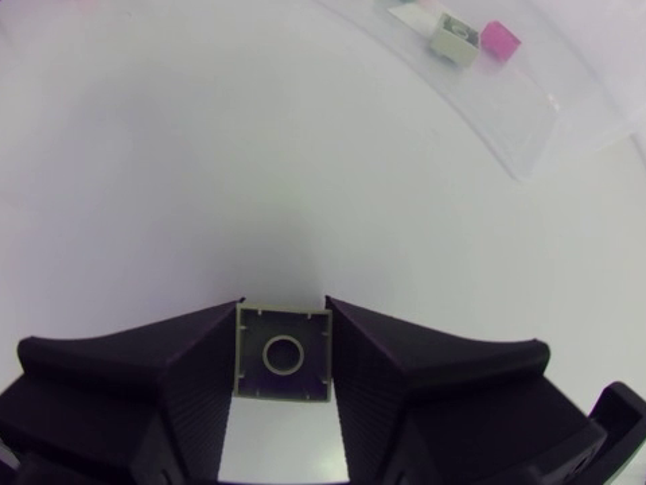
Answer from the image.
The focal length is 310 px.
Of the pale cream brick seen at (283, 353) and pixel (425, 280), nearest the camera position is the pale cream brick seen at (283, 353).
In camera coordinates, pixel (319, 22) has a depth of 16.6 centimeters.
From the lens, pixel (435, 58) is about 17.8 centimeters away.
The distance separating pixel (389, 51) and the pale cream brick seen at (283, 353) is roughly 18.6 centimeters.
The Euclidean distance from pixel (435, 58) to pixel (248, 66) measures 13.0 centimeters.
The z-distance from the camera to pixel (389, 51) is 17.0 centimeters.
